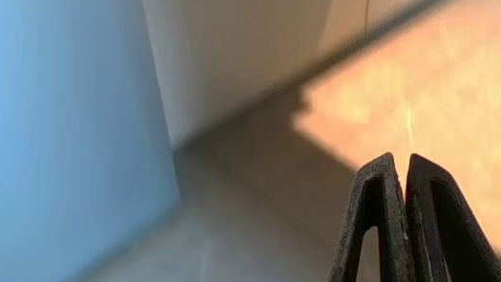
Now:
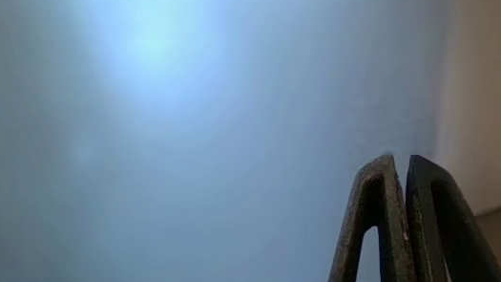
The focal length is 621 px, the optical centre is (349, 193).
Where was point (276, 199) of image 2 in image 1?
out of view
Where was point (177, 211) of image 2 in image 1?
out of view
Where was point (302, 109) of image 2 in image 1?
out of view
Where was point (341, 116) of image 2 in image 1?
[42, 31]
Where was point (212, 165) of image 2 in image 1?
out of view
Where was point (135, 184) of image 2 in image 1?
out of view
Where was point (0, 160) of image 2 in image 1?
out of view
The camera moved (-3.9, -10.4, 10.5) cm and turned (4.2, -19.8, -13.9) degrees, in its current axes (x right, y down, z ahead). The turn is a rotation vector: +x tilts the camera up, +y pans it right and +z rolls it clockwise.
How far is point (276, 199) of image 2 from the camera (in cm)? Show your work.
Match in image 1: out of view, so can't triangulate
Depth: about 84.2 cm
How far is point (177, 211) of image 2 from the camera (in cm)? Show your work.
Match in image 1: out of view, so can't triangulate
Depth: about 77.9 cm
